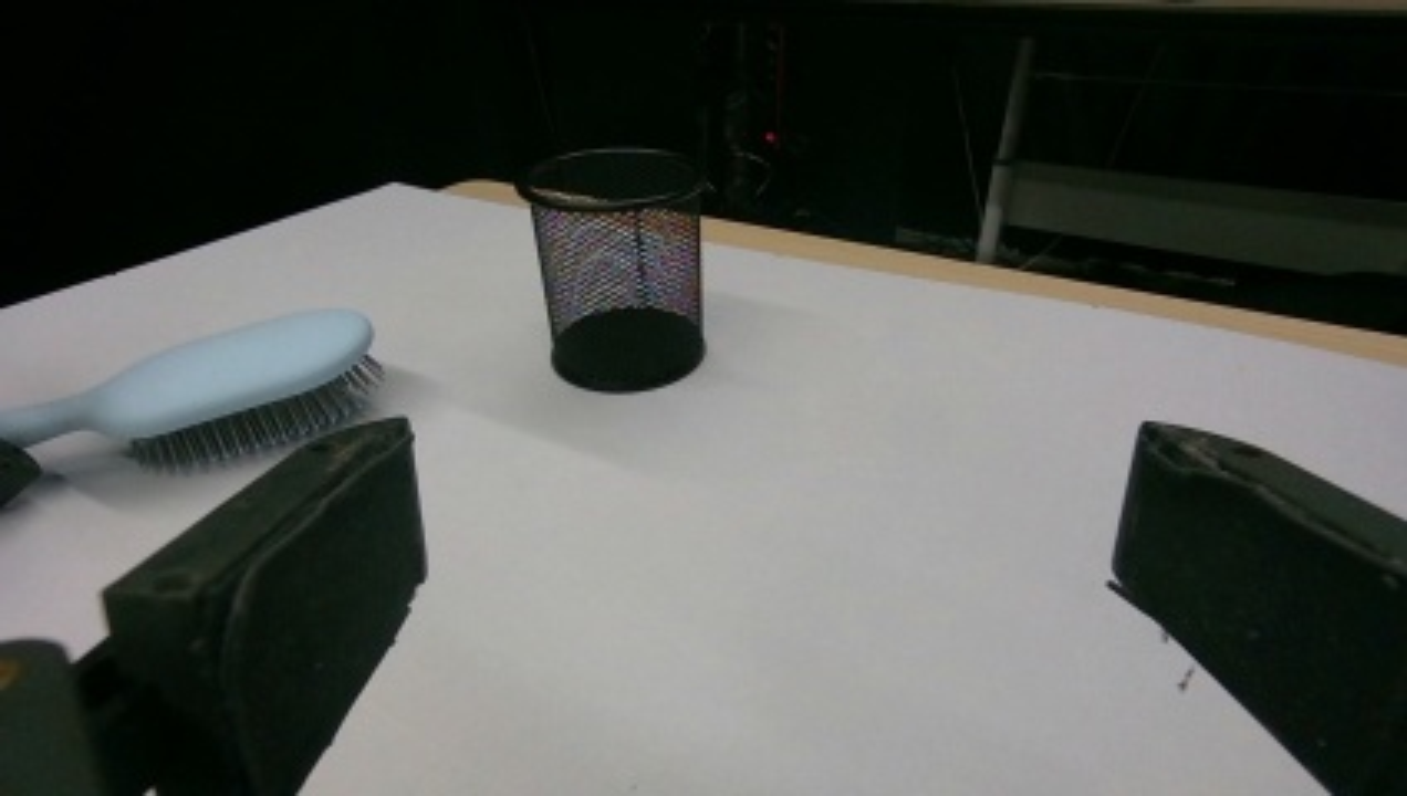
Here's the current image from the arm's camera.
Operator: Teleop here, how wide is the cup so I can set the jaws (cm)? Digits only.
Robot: 7.3
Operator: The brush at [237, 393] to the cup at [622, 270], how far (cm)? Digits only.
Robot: 17.2
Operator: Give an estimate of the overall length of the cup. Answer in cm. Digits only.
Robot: 12.4
